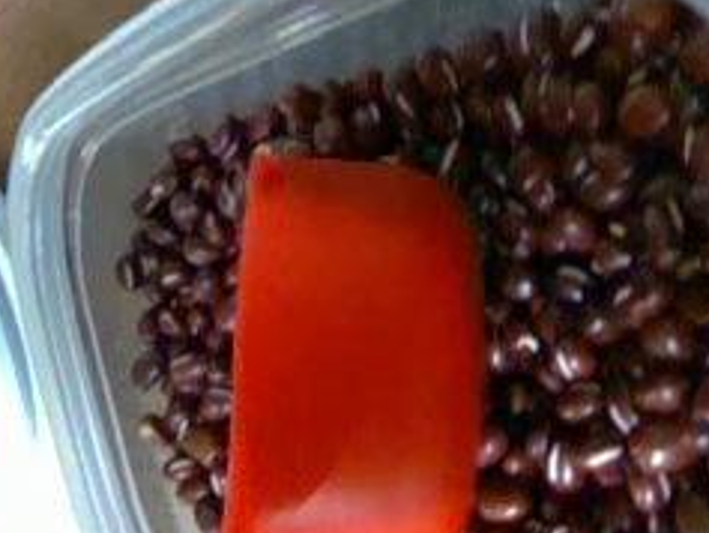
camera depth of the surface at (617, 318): 122 millimeters
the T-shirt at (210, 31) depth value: T-shirt not found
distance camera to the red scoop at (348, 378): 109 millimeters
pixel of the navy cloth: Navy cloth not found
